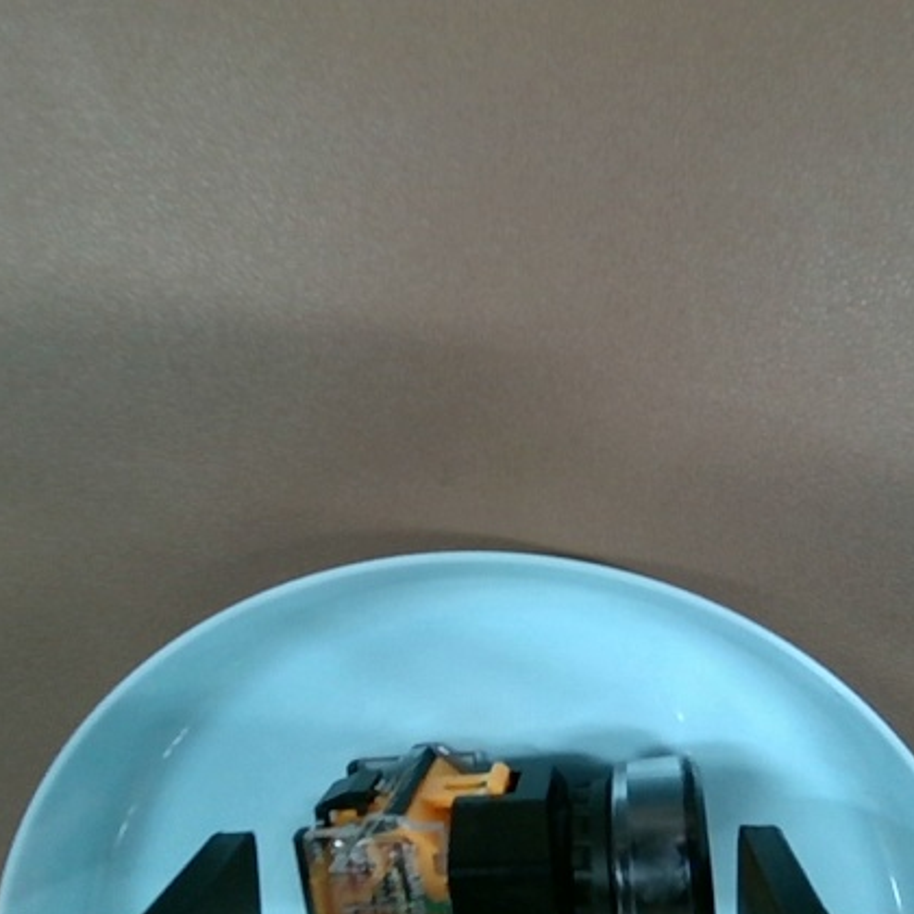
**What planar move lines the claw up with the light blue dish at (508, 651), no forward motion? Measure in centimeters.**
0.1 centimeters right / 3.9 centimeters up

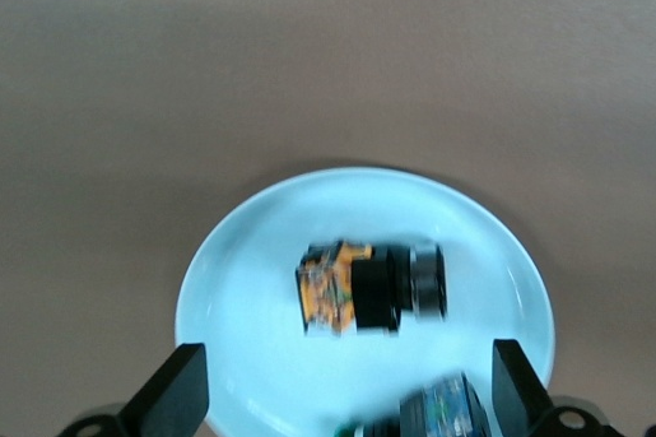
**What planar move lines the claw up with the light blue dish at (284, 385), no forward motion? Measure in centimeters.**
4.4 centimeters left / 6.8 centimeters down

